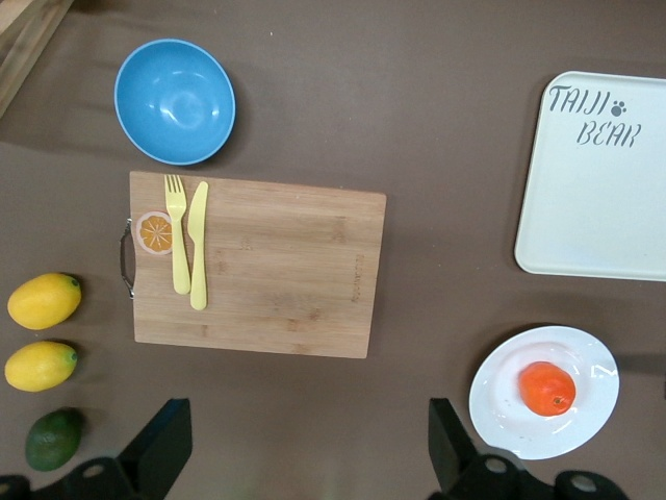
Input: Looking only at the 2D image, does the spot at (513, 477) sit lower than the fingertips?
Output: Yes.
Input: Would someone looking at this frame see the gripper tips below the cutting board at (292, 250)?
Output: Yes.
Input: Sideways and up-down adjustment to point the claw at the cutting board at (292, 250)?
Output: 4.8 centimeters left; 3.5 centimeters up.
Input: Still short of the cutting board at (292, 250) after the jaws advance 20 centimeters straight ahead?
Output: Yes.
